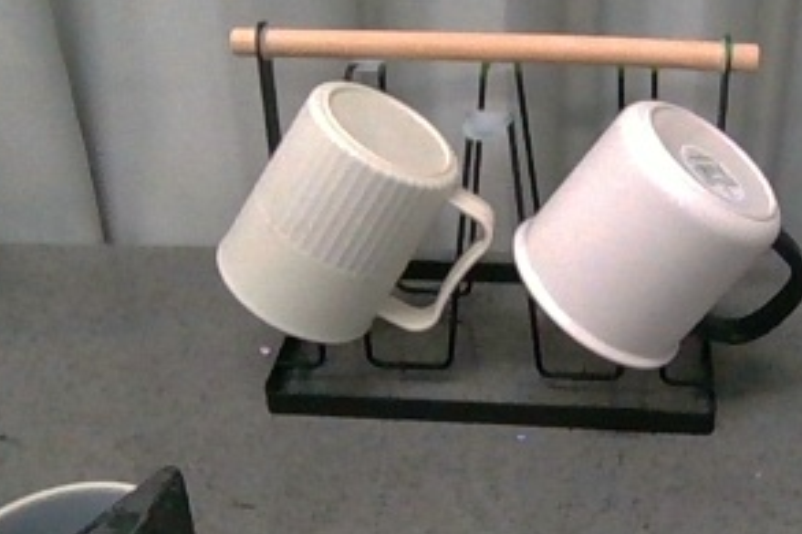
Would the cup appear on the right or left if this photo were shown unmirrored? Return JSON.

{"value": "right"}

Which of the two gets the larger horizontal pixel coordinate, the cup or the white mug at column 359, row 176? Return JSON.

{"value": "the cup"}

